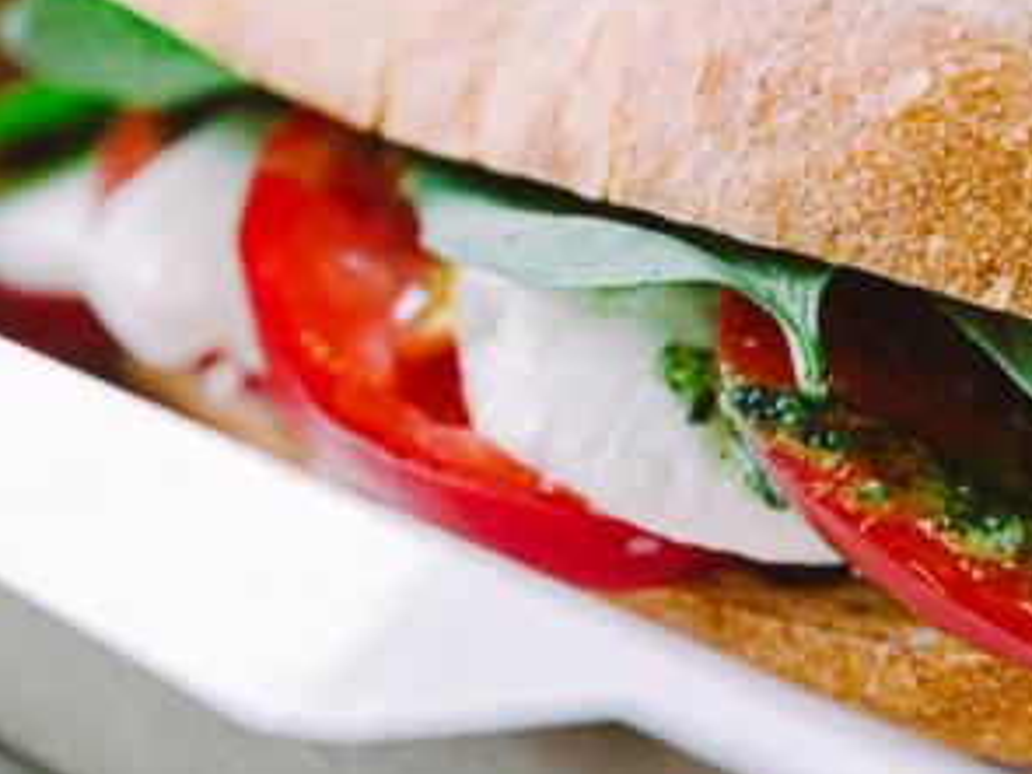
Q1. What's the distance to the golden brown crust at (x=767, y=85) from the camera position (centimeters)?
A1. The depth is 32.3 cm.

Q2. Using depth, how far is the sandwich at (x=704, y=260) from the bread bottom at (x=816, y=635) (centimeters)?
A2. ~4.2 cm

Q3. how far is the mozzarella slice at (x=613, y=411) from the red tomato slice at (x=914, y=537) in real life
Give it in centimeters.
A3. Approximately 4.3 cm.

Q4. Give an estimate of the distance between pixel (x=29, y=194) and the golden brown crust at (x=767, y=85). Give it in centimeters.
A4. It's about 13.7 cm.

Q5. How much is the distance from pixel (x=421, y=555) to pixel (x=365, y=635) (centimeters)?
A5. The distance is about 0.8 cm.

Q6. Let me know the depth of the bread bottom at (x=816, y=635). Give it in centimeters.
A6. About 32.2 cm.

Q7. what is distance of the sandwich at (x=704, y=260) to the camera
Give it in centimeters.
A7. That's 31.6 cm.

